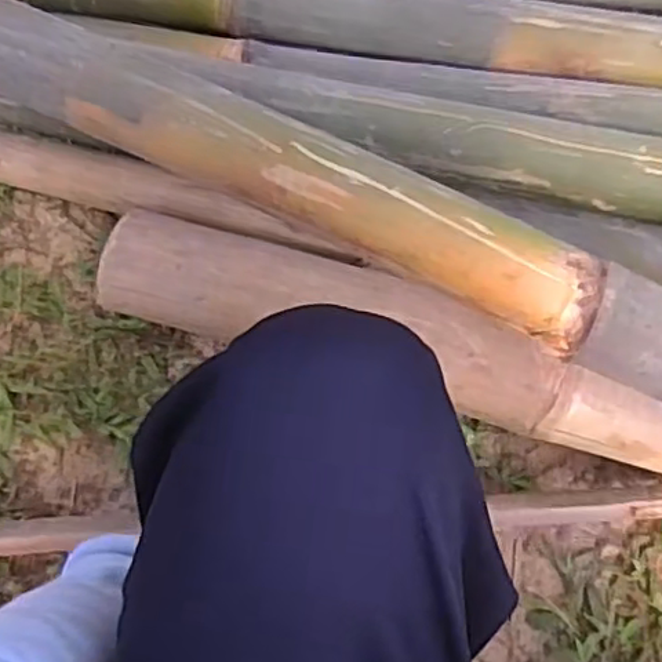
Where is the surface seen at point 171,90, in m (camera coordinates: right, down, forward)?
(-0.099, -0.150, 0.501)

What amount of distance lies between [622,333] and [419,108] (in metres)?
0.238

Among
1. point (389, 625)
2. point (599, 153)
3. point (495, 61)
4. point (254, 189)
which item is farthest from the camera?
point (495, 61)

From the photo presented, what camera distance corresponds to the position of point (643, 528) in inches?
25.46

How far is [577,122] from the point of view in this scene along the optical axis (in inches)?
24.96

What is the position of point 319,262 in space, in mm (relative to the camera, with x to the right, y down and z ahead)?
(-9, -53, 625)

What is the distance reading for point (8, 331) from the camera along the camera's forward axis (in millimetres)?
719

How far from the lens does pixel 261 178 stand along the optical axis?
50.1 centimetres

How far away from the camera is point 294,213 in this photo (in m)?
0.503

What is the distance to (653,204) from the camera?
1.969 feet

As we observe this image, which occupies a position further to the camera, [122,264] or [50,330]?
[50,330]

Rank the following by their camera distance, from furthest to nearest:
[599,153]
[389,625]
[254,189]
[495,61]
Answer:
[495,61] → [599,153] → [254,189] → [389,625]

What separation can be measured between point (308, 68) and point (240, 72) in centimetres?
6.8

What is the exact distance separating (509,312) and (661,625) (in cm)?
30.5

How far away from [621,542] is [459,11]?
44.2cm

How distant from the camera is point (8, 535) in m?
0.666

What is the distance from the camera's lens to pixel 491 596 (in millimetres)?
422

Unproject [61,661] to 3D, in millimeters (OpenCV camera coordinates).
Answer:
(-126, 154, 378)

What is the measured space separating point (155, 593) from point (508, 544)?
36.4cm

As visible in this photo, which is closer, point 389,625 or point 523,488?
point 389,625

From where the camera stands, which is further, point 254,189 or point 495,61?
point 495,61

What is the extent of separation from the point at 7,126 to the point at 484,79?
413 millimetres

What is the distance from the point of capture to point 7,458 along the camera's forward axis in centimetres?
70.0
